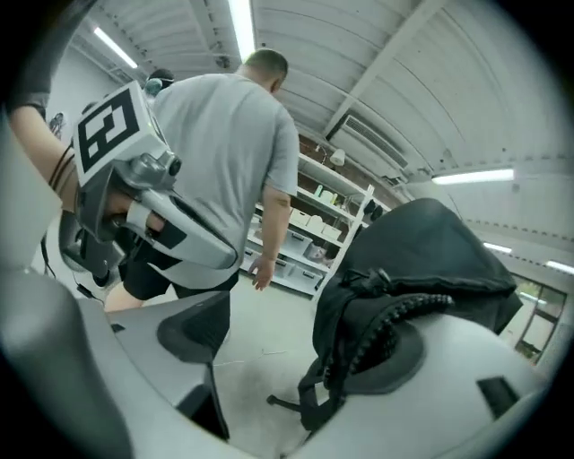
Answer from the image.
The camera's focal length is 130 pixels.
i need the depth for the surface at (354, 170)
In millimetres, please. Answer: 2457 millimetres
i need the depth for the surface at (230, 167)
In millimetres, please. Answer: 351 millimetres
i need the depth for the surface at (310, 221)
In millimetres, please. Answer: 1821 millimetres
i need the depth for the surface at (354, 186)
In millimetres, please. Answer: 1814 millimetres
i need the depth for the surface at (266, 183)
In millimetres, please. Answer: 420 millimetres
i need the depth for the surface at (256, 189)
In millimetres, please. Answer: 423 millimetres
